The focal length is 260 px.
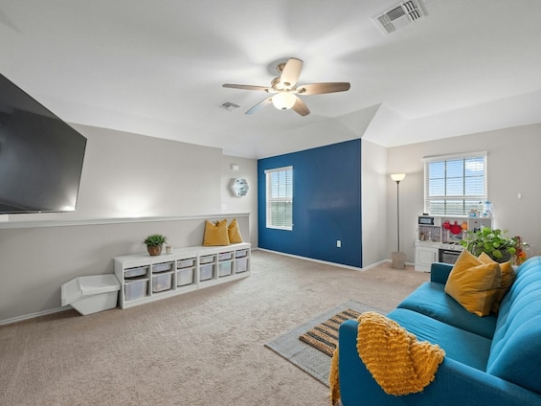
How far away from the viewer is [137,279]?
3.22 m

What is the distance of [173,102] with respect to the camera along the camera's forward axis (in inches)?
144

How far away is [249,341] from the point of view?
2.36m

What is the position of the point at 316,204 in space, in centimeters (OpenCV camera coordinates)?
(96, 3, 559)

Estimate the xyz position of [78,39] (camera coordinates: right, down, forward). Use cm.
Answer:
(-171, -145, 222)

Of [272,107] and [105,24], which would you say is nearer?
[105,24]

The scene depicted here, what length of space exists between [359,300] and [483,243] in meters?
1.63

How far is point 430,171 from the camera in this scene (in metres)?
5.04

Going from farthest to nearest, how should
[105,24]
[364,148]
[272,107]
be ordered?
[364,148], [272,107], [105,24]

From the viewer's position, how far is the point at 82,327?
2556mm

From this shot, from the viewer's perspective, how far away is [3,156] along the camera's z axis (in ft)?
5.20

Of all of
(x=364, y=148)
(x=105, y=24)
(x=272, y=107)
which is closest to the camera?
(x=105, y=24)

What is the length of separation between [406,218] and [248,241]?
317 cm

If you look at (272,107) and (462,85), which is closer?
(462,85)

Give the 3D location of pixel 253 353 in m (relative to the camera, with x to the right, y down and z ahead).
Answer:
(-0.15, 1.26, 2.17)

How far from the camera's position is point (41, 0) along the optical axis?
1.79 m

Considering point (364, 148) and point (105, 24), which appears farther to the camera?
point (364, 148)

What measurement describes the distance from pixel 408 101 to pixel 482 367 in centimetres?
344

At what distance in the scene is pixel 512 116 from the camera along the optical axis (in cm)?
404

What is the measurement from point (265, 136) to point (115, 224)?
3515mm

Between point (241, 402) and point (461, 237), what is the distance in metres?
4.58

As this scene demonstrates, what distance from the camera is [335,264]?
5.20 m

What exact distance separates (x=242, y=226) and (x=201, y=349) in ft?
8.84
